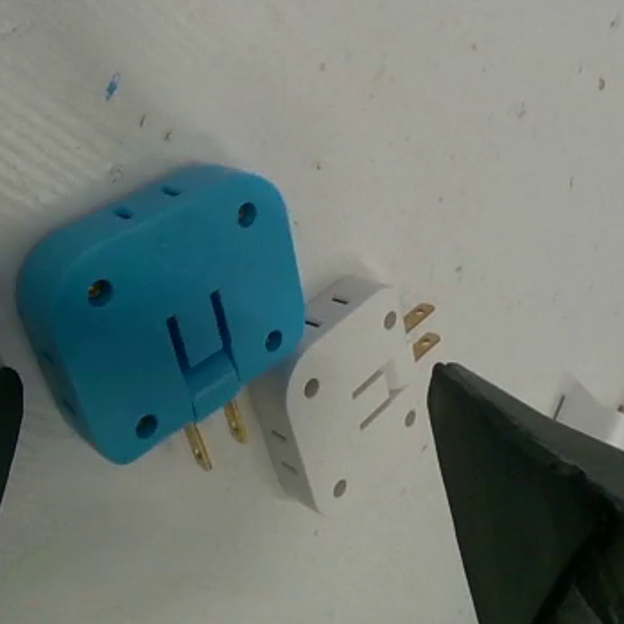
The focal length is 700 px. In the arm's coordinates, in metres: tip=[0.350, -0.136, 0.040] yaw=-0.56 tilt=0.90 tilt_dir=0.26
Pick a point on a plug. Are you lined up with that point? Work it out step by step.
Plug: pixel (164, 300)
Where the gripper would land if lowered vertically: (190, 360)
Gap right in the image ≈ -0.006 m
Gap up in the image ≈ 0.016 m
Image right, in the arm's axes = (cos(yaw), sin(yaw)) = (cos(-0.56), sin(-0.56)) = (0.847, -0.531)
Image up, in the arm's axes = (-sin(yaw), cos(yaw)) = (0.531, 0.847)
Move = gap right * image right + gap up * image up = -0.006 * (0.847, -0.531) + 0.016 * (0.531, 0.847) = (0.003, 0.017) m
Target = tip + move = (0.350, -0.136) + (0.003, 0.017) = (0.353, -0.119) m
Length of the move = sqrt(0.003^2 + 0.017^2) = 0.017 m
Lined up (within 0.02 m)? 0.017 < 0.02, so yes
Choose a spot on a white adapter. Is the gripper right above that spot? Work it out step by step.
White adapter: pixel (343, 416)
Where the gripper would land if lowered vertically: (190, 360)
Gap right in the image ≈ 0.059 m
Gap up in the image ≈ -0.034 m
Image right, in the arm's axes = (cos(yaw), sin(yaw)) = (cos(-0.56), sin(-0.56)) = (0.847, -0.531)
Image up, in the arm's axes = (-sin(yaw), cos(yaw)) = (0.531, 0.847)
Move = gap right * image right + gap up * image up = 0.059 * (0.847, -0.531) + (-0.034) * (0.531, 0.847) = (0.032, -0.060) m
Target = tip + move = (0.350, -0.136) + (0.032, -0.060) = (0.382, -0.196) m
Length of the move = sqrt(0.032^2 + (-0.060)^2) = 0.068 m
Lined up (within 0.02 m)? 0.068 >= 0.02, so no
